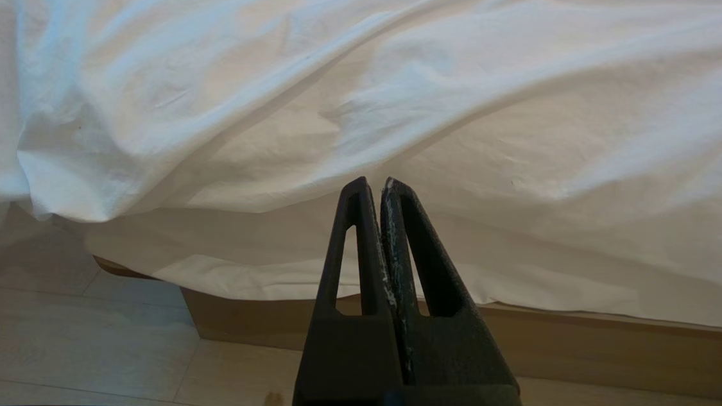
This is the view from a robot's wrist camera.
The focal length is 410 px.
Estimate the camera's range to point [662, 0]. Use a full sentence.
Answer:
In this image, the depth of point [662, 0] is roughly 395 millimeters.
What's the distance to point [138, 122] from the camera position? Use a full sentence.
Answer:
Seen from the camera, point [138, 122] lies at a depth of 352 millimeters.
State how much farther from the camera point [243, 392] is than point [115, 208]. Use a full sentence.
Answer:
Point [243, 392] sits deeper in the scene than point [115, 208], by 364 millimeters.
